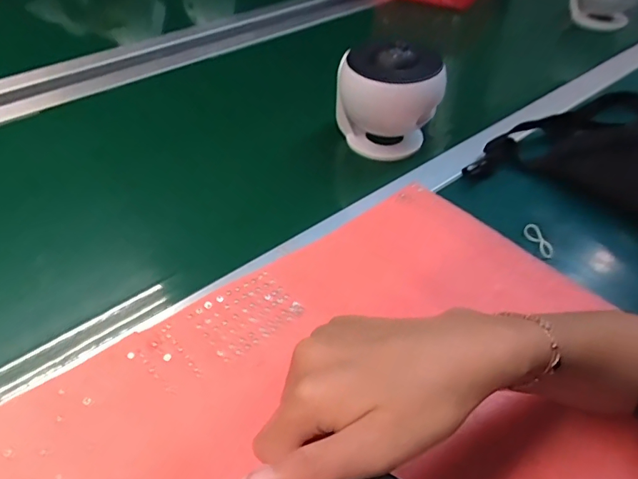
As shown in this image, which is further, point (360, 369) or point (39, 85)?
point (39, 85)

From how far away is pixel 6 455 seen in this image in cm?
30.9

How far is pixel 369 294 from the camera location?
0.42 meters

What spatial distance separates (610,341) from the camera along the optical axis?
27.0 cm

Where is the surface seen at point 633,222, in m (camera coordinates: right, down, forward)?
(0.310, -0.016, 0.467)

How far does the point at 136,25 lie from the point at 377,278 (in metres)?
0.98

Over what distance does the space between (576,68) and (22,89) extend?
1.07 metres

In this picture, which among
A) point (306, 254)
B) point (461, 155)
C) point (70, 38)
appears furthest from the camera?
point (70, 38)

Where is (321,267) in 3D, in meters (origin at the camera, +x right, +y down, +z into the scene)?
(0.003, 0.025, 0.428)

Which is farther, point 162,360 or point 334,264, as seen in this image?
point 334,264

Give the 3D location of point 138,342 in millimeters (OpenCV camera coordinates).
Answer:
(-140, 80, 368)

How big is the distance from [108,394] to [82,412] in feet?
0.06

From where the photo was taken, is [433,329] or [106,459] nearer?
[433,329]

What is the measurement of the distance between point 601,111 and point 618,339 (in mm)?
400

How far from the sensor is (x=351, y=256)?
0.44 meters

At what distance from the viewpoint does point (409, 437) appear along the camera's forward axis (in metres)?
0.19

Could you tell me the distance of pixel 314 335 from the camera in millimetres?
237

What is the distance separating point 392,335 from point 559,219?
1.117 feet

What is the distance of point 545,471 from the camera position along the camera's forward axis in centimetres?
30.3

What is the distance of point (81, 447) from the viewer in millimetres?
317

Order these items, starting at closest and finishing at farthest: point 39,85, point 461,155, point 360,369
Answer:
1. point 360,369
2. point 461,155
3. point 39,85

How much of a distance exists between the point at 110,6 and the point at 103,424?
1.05 meters

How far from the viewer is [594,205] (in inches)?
18.84
